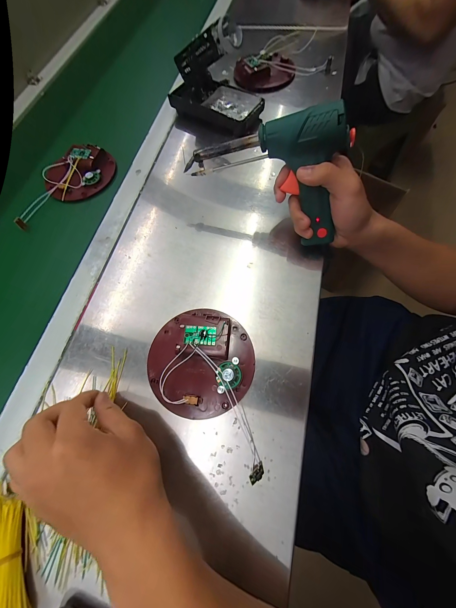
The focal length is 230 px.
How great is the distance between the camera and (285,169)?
27.2 cm

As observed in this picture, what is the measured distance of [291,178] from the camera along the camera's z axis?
0.887 feet

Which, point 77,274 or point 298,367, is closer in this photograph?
point 298,367

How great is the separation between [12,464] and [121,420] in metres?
0.08

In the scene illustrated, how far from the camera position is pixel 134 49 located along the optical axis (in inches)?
34.04

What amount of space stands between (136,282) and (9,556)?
0.29 meters

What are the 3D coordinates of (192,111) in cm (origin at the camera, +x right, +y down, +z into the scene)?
(-6.6, -35.7, 42.2)

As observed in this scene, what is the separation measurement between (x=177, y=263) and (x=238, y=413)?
0.21m

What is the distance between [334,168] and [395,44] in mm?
667

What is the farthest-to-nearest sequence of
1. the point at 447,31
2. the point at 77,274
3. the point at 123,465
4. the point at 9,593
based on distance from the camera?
1. the point at 447,31
2. the point at 77,274
3. the point at 9,593
4. the point at 123,465

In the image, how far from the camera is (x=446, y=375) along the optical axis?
0.934 feet

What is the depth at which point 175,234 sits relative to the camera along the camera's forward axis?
337 millimetres

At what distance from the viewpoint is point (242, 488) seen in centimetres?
22.2

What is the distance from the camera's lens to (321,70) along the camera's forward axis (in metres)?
0.46

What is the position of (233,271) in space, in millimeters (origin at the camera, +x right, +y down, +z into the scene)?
(8, -45, 309)

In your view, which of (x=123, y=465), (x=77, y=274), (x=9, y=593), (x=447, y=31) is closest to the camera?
(x=123, y=465)

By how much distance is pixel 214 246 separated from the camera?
325mm

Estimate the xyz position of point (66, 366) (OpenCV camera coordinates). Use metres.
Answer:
(-0.198, 0.076, 0.277)

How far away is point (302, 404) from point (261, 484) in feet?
0.28

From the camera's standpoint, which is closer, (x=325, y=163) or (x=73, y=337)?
(x=325, y=163)

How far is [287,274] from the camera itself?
0.30m

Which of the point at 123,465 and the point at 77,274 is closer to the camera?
the point at 123,465

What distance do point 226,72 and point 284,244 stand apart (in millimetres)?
451
